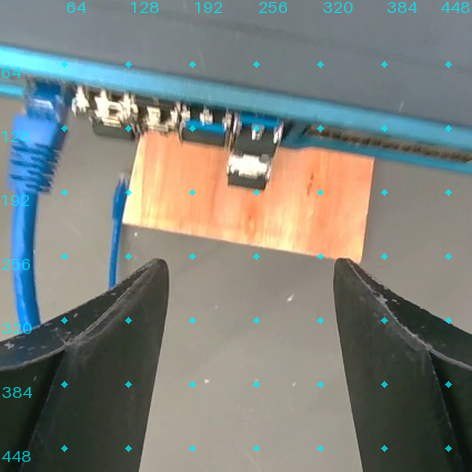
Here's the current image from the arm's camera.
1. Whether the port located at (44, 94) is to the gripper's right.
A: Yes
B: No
B
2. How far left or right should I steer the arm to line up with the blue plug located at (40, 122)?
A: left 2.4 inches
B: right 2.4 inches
A
